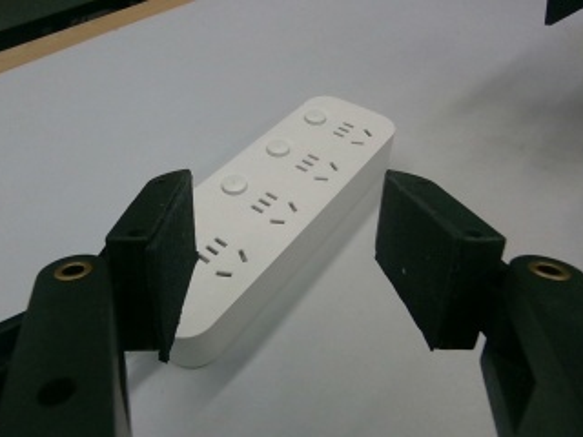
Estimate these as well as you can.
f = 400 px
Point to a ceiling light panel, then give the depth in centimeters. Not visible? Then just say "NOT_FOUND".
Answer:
NOT_FOUND
What's farther from the viewpoint: the power strip at <276, 213> or point <494, 264>? Not visible? Then just say "NOT_FOUND".
Answer:
power strip at <276, 213>
I'd like the distance from the camera to point <166, 248>. I need it in centimeters. Leave out the unit.
Answer:
8.2
